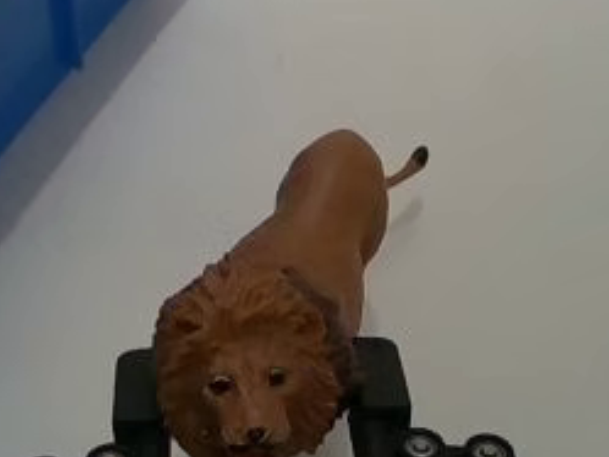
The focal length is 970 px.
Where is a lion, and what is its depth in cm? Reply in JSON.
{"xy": [297, 301], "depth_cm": 15.5}
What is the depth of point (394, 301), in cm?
23.4
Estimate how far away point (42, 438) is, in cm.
20.4
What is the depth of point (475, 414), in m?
0.215
